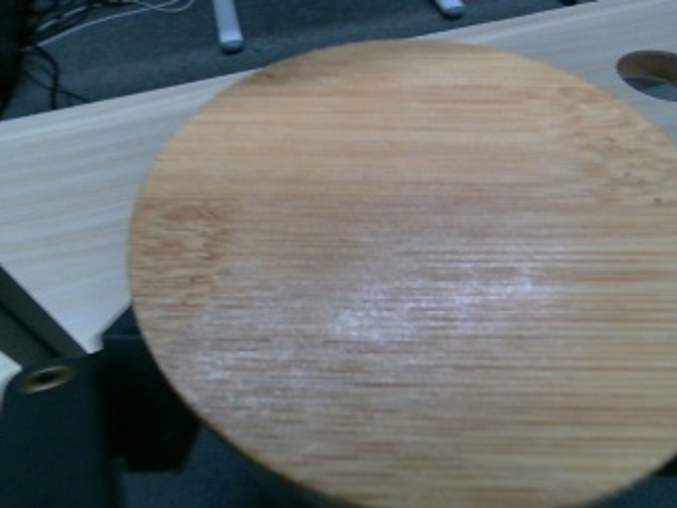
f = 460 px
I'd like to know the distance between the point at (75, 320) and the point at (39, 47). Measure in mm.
Approximately 1687 millimeters
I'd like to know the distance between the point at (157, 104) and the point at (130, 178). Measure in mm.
Approximately 56 millimeters
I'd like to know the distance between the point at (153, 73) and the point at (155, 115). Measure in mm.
Approximately 1292 millimeters
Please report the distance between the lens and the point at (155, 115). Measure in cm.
Approximately 23.9 centimeters
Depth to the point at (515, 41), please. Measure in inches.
Approximately 10.6 inches
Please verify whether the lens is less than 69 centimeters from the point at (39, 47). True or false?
False
